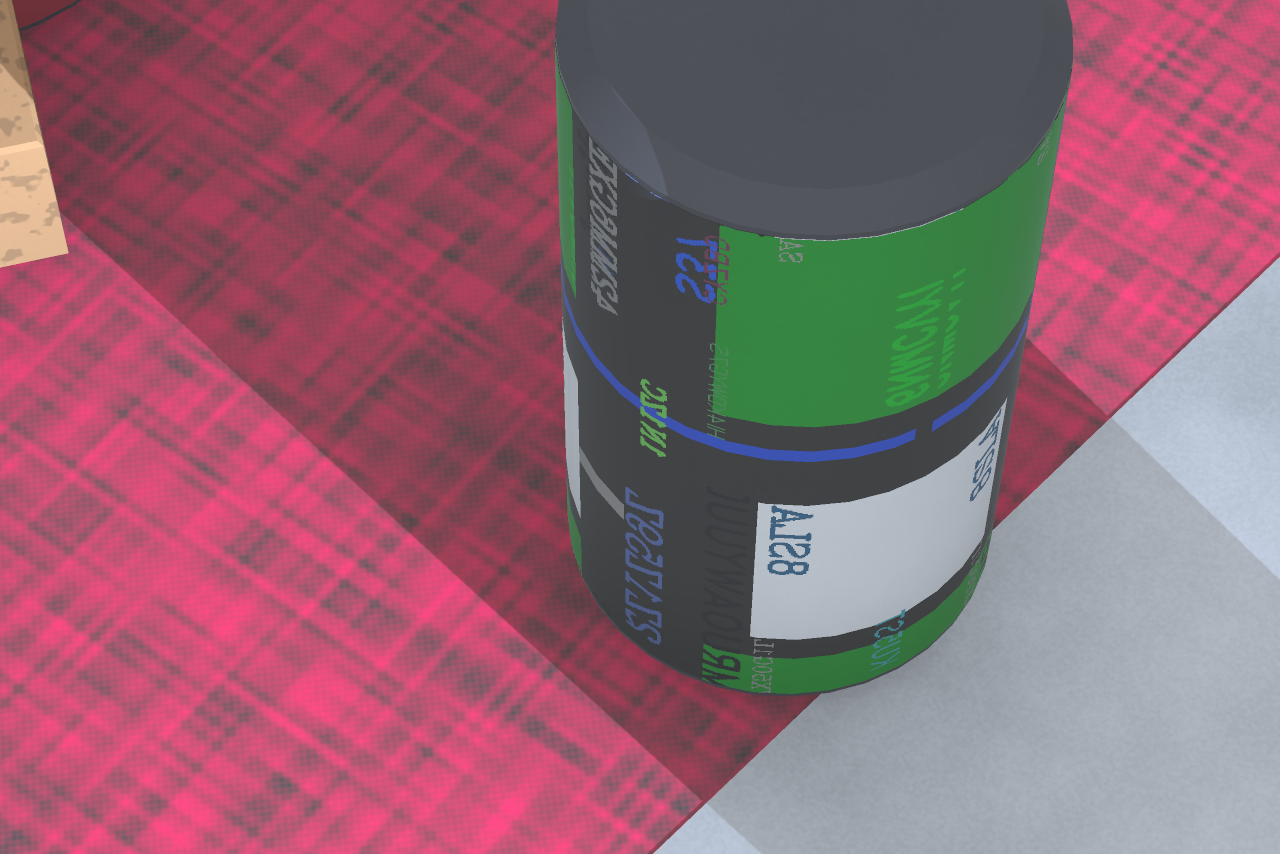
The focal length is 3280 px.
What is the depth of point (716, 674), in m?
0.492
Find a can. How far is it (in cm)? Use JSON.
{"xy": [796, 316], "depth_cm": 41.4}
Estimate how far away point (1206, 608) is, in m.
0.508
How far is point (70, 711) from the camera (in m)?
0.497
